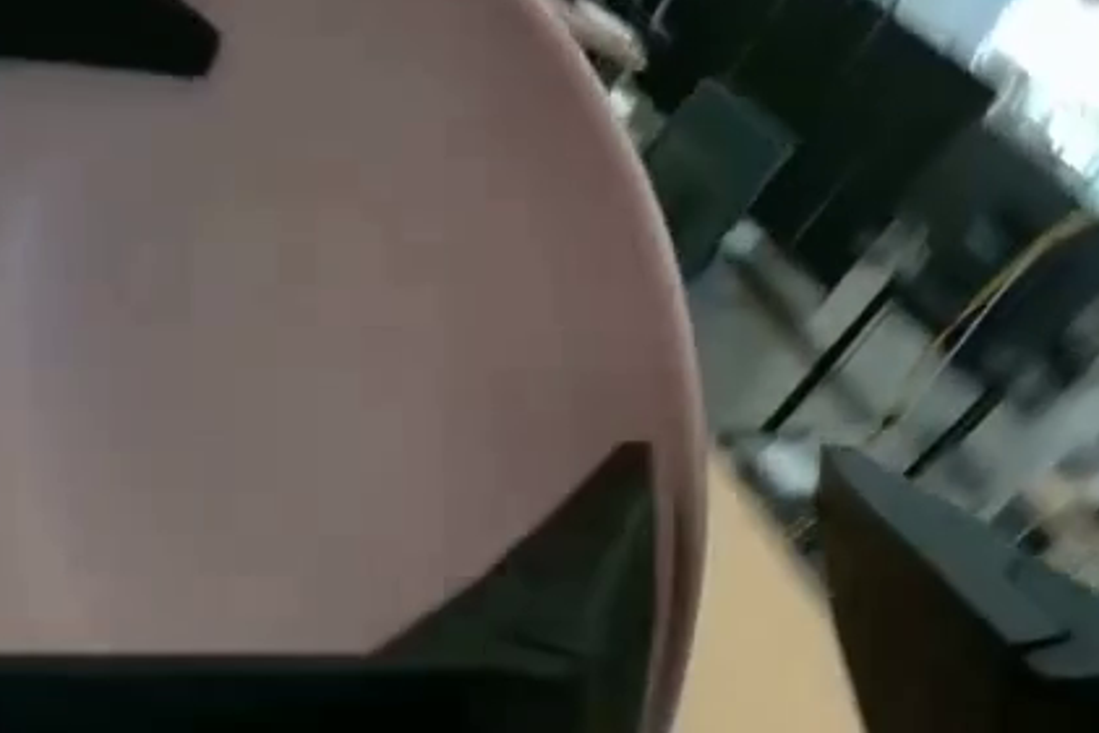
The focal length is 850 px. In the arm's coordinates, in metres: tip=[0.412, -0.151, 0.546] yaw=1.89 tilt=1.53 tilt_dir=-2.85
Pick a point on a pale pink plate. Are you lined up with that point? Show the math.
Pale pink plate: at (301, 327)
Going straight down, the gripper lands at: (719, 516)
Offset right in the picture: about -0.066 m
Offset up in the picture: about 0.055 m
Picture right, in the arm's axes = (cos(yaw), sin(yaw)) = (cos(1.89), sin(1.89)) = (-0.314, 0.949)
Picture up, in the arm's axes = (-sin(yaw), cos(yaw)) = (-0.949, -0.314)
Move = offset right * picture right + offset up * picture up = -0.066 * (-0.314, 0.949) + 0.055 * (-0.949, -0.314) = (-0.031, -0.080) m
Goal = tip + move = (0.412, -0.151) + (-0.031, -0.080) = (0.381, -0.231) m
Length of the move = sqrt((-0.031)^2 + (-0.080)^2) = 0.086 m
Lined up (within 0.02 m)? 0.086 >= 0.02, so no
